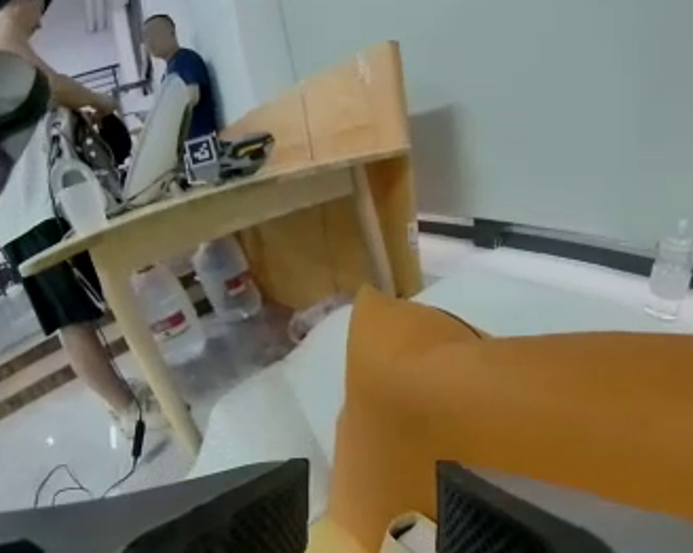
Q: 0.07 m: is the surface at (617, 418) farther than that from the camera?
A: yes
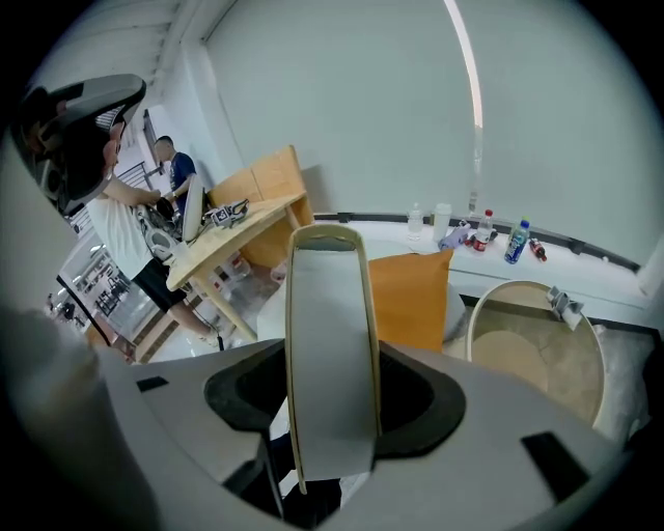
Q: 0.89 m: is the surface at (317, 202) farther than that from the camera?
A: yes
